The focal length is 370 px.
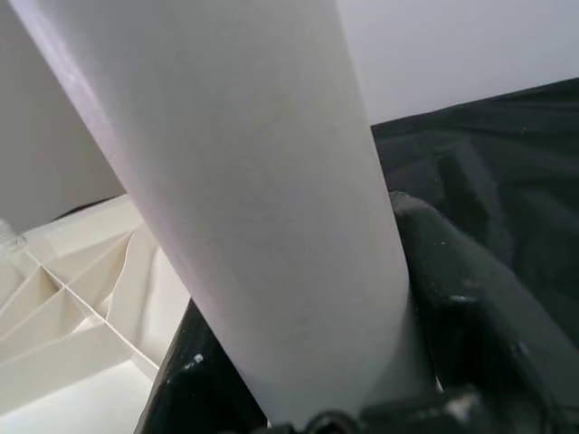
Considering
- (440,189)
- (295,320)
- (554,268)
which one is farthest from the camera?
(440,189)

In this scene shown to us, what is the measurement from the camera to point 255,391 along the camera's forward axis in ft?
0.205

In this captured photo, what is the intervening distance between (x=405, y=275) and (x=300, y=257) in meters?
0.019

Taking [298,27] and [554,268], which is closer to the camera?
[298,27]

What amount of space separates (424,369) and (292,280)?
0.030 m

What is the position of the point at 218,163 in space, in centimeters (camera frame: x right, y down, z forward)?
(-1.2, -0.8, 6.1)

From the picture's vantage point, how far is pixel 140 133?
2.42 inches

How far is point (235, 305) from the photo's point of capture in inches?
2.22

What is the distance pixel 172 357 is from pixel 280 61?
52 mm

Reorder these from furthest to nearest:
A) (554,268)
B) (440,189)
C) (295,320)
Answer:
(440,189) > (554,268) > (295,320)

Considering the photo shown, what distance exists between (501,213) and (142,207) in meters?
0.369

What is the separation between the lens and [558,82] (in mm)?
558

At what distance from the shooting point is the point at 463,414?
0.168 feet

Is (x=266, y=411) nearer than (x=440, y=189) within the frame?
Yes

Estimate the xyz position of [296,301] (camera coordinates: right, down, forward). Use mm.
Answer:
(1, 13, 54)

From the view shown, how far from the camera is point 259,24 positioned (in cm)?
5.8

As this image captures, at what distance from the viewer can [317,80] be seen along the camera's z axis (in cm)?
6.5

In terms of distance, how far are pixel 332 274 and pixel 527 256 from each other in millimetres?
292

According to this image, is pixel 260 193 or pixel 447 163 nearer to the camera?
pixel 260 193

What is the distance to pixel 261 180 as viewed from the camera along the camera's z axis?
0.061 meters

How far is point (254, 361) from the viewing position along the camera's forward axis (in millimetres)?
59

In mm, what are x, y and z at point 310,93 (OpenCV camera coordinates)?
(3, -21, 64)

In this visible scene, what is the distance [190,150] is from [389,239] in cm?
3.6
